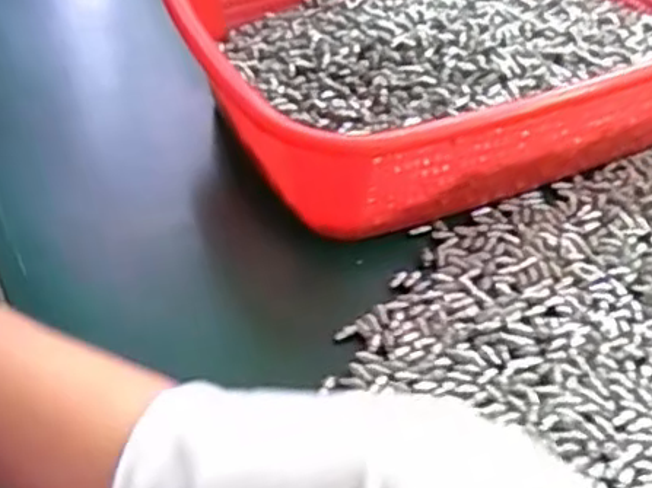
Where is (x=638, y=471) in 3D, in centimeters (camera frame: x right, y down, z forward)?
(11.0, 8.0, 30.0)

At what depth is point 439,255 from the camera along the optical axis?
37.8cm

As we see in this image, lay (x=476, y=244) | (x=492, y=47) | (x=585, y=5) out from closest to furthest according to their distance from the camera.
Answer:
(x=476, y=244) → (x=492, y=47) → (x=585, y=5)

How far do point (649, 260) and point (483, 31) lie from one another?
147 mm

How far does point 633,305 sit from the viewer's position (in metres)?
0.356

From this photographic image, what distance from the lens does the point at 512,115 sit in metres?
0.348

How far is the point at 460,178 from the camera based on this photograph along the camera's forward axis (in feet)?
1.237

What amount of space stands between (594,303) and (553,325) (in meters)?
0.024

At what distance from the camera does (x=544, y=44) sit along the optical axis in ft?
1.468

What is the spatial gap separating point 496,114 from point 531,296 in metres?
0.079

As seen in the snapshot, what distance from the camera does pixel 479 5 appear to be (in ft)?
1.540

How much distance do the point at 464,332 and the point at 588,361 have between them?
0.049 meters

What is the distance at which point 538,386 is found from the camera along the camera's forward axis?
0.329 m

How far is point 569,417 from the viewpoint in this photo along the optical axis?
0.316 metres

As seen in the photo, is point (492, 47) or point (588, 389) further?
point (492, 47)

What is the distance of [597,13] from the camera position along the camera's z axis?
488 millimetres

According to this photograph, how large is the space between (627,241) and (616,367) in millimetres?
77

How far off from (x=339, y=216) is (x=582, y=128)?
12.2cm

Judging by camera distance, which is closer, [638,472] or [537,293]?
[638,472]

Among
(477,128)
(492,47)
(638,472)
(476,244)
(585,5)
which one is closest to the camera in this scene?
(638,472)

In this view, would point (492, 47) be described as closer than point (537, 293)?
No

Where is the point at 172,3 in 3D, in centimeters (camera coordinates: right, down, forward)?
(-6.8, -10.8, 37.8)

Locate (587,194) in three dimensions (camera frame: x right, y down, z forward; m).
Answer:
(0.126, -0.024, 0.408)
